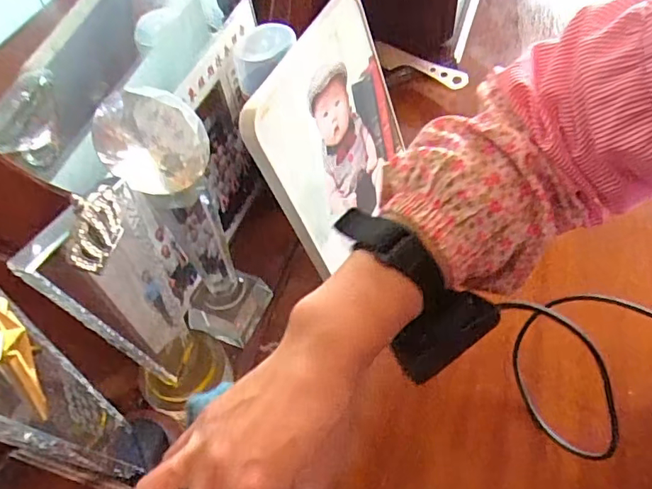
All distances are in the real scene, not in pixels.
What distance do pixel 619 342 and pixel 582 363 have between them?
6.7cm

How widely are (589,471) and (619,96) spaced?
12.90 inches

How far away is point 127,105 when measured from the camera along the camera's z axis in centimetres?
37.0

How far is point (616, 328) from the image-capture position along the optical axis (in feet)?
1.738

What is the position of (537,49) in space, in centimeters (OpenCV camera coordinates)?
(13.2, -12.2, 33.3)

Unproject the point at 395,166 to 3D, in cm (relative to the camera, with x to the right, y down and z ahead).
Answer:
(4.6, -5.2, 36.0)

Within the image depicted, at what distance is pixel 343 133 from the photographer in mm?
509

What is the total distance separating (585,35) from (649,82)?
0.163ft

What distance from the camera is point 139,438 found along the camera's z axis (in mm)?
427

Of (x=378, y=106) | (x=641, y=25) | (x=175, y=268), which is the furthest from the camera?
(x=378, y=106)

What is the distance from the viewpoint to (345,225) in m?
0.363

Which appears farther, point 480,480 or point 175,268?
point 175,268

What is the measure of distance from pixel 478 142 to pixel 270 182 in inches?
7.08

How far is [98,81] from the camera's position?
58.1cm

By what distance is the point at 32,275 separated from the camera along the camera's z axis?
281 mm

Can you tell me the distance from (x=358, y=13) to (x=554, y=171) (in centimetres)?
27.8

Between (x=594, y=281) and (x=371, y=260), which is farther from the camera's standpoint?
(x=594, y=281)

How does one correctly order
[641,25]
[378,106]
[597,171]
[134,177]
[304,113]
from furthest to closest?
[378,106], [304,113], [134,177], [597,171], [641,25]

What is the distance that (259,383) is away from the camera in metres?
0.300

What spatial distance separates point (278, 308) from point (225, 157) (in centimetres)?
16.5

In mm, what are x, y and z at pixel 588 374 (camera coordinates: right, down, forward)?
(239, 118, 485)

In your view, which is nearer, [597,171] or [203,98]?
[597,171]

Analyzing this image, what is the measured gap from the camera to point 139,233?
0.381 m
